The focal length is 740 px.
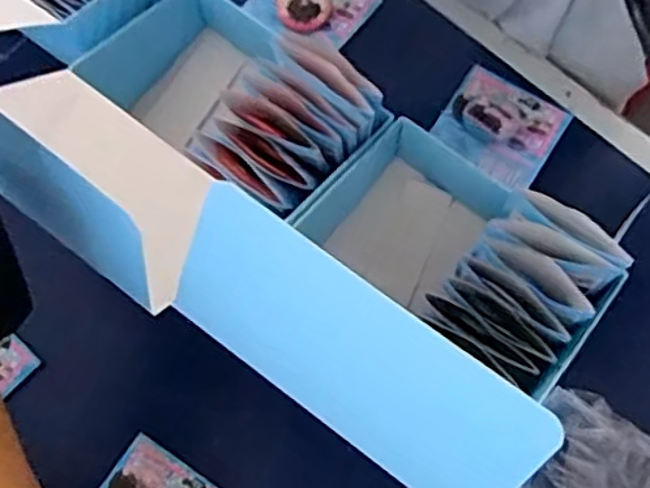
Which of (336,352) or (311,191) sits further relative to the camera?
(311,191)

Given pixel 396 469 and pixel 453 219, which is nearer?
pixel 396 469

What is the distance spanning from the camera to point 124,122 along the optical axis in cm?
38.4

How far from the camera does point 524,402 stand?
9.07 inches

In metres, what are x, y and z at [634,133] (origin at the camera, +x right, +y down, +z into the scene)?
(0.194, -0.068, 0.472)

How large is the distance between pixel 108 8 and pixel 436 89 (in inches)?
7.89

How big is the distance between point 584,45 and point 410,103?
10.6cm

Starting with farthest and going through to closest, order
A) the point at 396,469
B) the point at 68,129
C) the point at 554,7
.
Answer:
1. the point at 554,7
2. the point at 68,129
3. the point at 396,469

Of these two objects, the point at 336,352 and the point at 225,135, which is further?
the point at 225,135

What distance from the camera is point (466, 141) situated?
1.494ft

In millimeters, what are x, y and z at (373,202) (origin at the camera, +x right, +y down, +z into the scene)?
(30, -24, 457)

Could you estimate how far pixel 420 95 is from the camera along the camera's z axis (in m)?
0.48

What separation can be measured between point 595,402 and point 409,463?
0.479 ft

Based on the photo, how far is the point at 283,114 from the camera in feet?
1.31

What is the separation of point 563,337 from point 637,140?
0.573ft

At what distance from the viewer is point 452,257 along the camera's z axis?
0.43 meters

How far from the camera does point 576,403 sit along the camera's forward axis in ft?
1.21

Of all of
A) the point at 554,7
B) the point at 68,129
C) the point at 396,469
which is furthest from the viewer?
the point at 554,7

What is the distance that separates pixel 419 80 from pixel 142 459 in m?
0.28

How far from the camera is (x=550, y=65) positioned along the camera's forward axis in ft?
1.62

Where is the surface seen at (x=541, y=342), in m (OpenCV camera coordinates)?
(0.107, 0.049, 0.363)

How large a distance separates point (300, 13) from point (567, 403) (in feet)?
0.95

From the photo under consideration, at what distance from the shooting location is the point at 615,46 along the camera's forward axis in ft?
1.45
